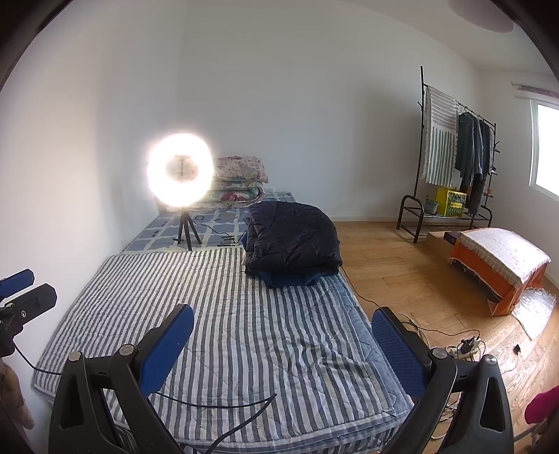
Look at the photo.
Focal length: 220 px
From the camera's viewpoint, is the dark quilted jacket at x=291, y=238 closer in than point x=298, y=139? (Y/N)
Y.
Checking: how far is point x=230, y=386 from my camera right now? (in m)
About 0.361m from the camera.
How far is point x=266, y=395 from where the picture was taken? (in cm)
34.5cm, roughly.
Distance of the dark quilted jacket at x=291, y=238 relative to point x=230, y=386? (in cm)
About 45.1cm apart.
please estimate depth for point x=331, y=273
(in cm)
Depth: 65.3cm.
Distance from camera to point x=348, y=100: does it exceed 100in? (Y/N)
N.
